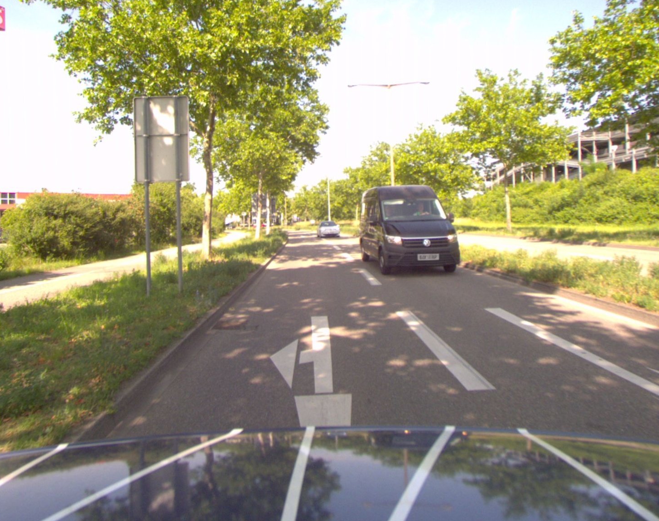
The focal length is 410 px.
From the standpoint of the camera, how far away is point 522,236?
25.4 meters

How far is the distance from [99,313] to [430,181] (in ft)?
154

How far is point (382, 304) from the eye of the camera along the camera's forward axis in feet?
27.1

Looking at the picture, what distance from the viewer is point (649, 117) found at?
1813 centimetres

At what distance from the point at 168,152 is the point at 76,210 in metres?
12.7

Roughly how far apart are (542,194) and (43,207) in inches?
2270

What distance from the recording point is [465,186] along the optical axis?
43589 millimetres

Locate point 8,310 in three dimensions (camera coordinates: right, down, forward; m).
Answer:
(-6.65, 1.02, 8.36)

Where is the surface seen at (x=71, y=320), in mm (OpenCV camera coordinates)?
(-4414, 1004, 6966)

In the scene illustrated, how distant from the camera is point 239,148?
27459 mm

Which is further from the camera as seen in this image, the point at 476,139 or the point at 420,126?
the point at 420,126

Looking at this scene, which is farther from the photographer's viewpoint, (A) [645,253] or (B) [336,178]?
(B) [336,178]

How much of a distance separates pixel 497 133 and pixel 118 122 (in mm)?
23735

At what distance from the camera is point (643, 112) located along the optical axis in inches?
714

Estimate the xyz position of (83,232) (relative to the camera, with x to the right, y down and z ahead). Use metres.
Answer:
(-10.88, -1.25, 17.64)

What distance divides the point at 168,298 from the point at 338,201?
70176 millimetres

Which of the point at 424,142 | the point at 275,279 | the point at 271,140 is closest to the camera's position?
the point at 275,279

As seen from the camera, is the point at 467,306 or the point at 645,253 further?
the point at 645,253

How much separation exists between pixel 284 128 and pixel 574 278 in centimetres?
2243

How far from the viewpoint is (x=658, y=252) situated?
1544 centimetres

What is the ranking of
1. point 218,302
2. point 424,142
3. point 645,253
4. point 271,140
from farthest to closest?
point 424,142, point 271,140, point 645,253, point 218,302

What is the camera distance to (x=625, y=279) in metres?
7.95

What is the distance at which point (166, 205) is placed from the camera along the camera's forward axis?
97.2 feet
